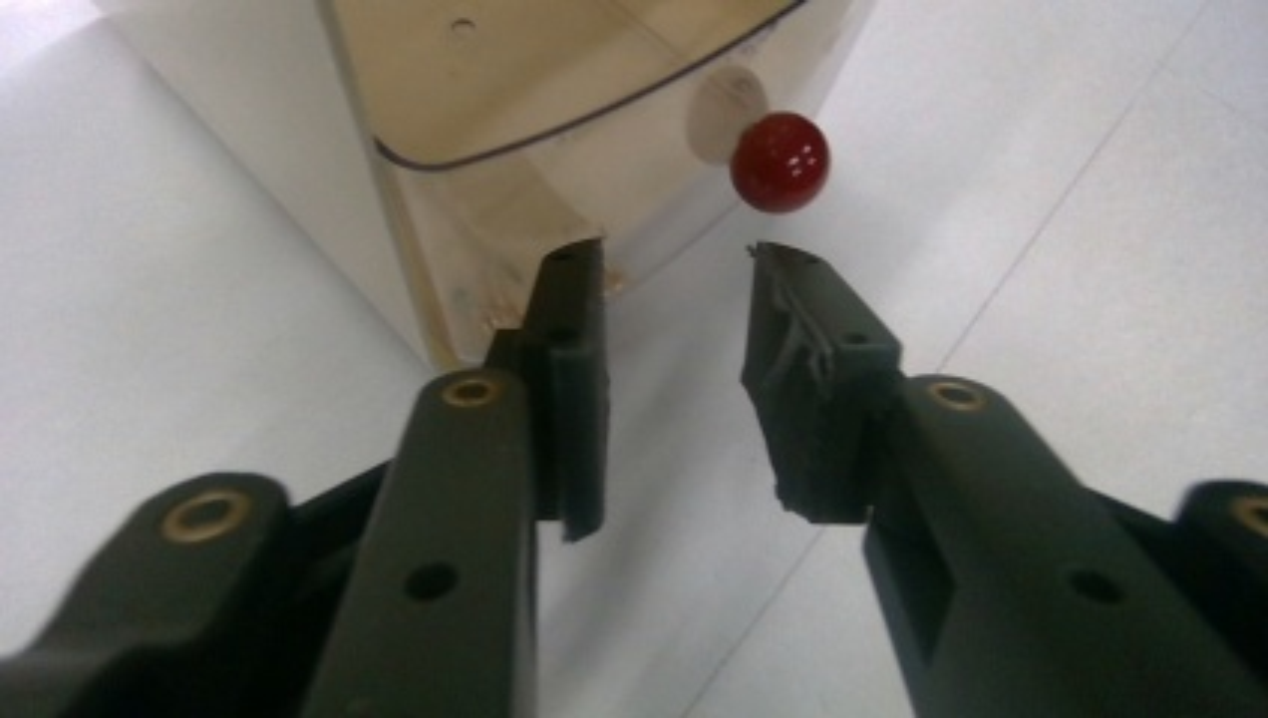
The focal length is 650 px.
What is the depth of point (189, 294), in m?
0.147
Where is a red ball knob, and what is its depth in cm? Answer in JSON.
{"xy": [782, 157], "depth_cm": 10.7}
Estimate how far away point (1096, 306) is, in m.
0.176
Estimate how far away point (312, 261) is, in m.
0.154
